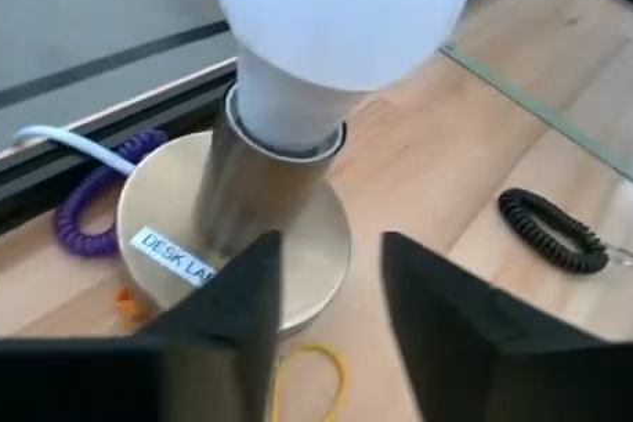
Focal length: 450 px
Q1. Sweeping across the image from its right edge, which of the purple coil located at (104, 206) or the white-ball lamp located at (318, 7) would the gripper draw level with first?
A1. the white-ball lamp

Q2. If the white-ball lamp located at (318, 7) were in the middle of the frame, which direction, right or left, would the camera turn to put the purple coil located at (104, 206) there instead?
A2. left

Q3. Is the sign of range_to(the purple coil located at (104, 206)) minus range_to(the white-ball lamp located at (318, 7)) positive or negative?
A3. positive

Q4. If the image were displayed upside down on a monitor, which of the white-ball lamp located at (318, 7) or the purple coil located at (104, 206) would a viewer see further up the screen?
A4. the purple coil

